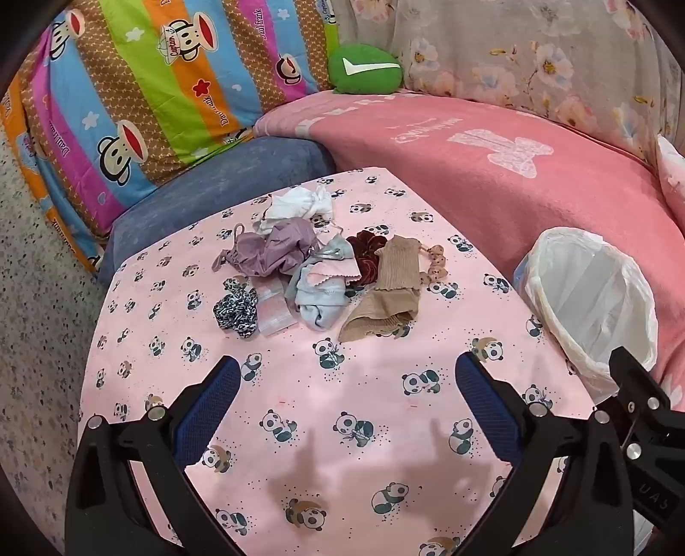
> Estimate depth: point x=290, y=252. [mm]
Point x=290, y=252 sits about 278 millimetres away.
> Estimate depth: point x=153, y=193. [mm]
Point x=153, y=193 sits about 709 millimetres away.
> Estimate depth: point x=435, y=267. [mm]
Point x=435, y=267 sits about 291 millimetres away.
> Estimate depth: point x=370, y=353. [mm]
Point x=370, y=353 sits about 247 millimetres away.
